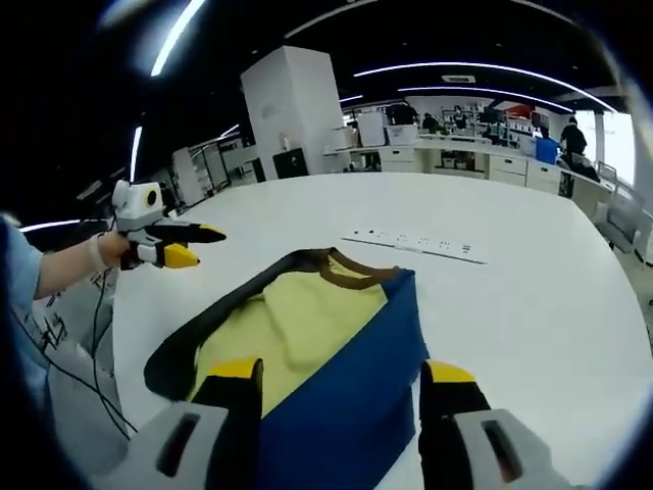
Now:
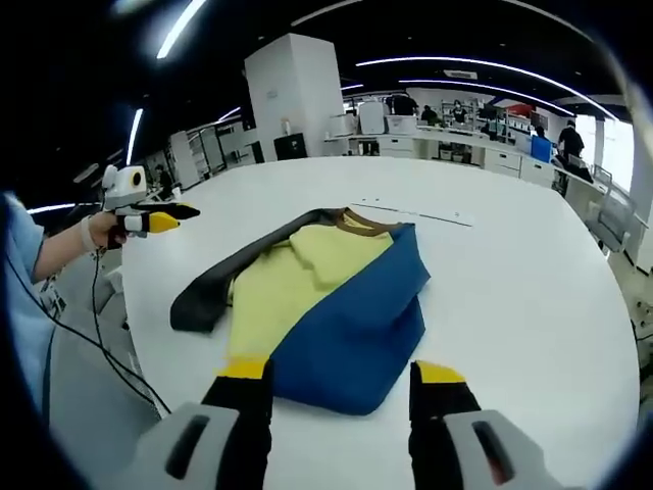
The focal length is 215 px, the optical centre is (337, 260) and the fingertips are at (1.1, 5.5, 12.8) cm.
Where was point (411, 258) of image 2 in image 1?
[409, 321]
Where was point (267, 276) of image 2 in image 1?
[237, 341]
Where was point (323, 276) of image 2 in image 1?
[296, 352]
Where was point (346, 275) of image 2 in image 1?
[324, 351]
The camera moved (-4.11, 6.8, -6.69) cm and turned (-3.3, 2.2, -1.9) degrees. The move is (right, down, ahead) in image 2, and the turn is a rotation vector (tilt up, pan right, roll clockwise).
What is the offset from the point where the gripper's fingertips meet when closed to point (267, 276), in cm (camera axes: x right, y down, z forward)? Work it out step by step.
Match in image 1: (237, 341)
Lens distortion: too large to triangulate
Depth: about 32.7 cm
Right of the camera: about -11.0 cm
Down from the camera: about 2.5 cm
From the fingertips = (right, down, depth) - fingertips = (-11.0, 2.5, 32.7) - (1.1, 5.5, 12.8) = (-12.1, -3.0, 19.9) cm
Between the fingers? no
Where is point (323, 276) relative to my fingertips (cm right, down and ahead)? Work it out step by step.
Match in image 1: (296, 352)
Lens distortion: too large to triangulate
Depth: about 30.4 cm
Right of the camera = (x - centre x) * depth / focal length = (323 - 337) * 30.4 / 215 = -2.0 cm
Down from the camera = (y - centre y) * depth / focal length = (276 - 260) * 30.4 / 215 = 2.3 cm
From the fingertips = (right, down, depth) - fingertips = (-2.0, 2.3, 30.4) - (1.1, 5.5, 12.8) = (-3.1, -3.2, 17.6) cm
Between the fingers? no
